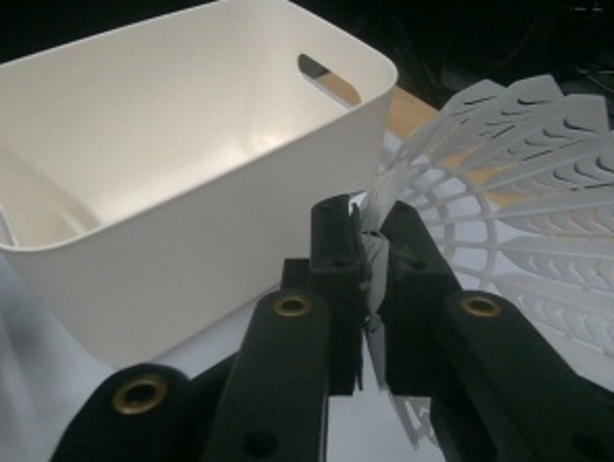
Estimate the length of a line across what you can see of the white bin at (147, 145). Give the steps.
Real span ≈ 22.6 cm
Edge pixels: (141, 23), (232, 310)
Span in the image = √((232 − 141)² + (310 − 23)²) = 301 px
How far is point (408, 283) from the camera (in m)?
0.079
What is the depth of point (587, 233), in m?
0.160
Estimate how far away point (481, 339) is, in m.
0.065
